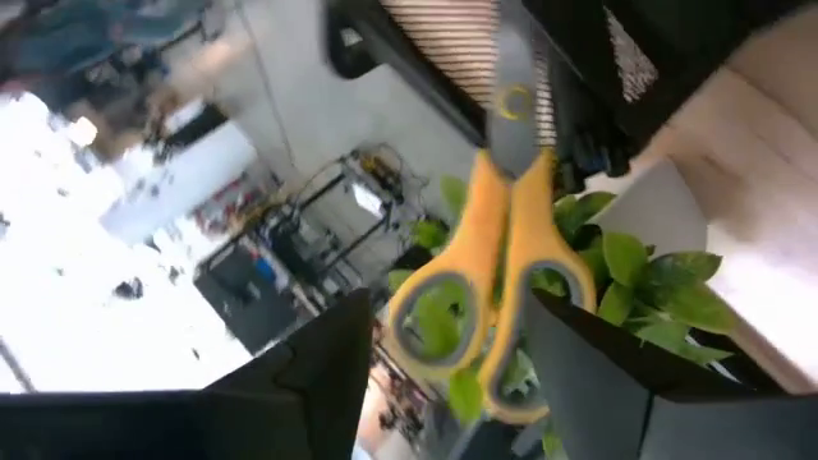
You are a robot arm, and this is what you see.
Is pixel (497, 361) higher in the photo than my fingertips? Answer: no
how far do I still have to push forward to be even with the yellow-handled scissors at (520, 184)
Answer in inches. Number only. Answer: 1.9
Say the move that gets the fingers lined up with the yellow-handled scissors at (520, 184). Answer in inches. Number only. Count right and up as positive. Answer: [+1.1, +0.9]
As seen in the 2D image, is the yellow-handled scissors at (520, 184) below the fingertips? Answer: no
